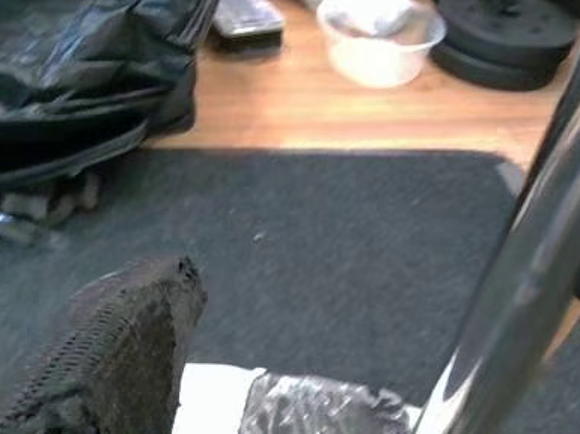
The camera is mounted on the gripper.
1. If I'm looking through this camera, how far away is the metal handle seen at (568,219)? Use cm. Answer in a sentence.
The estimated depth of the metal handle seen at (568,219) from the camera is 9.1 centimetres.
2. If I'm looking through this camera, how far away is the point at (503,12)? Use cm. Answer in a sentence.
The estimated depth of the point at (503,12) from the camera is 81.5 centimetres.
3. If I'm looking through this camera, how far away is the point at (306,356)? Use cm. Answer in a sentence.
The estimated depth of the point at (306,356) from the camera is 46.5 centimetres.
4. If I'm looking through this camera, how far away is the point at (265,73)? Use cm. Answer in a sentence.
The estimated depth of the point at (265,73) from the camera is 78.1 centimetres.
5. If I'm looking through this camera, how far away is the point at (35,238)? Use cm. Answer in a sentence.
The estimated depth of the point at (35,238) from the camera is 52.2 centimetres.
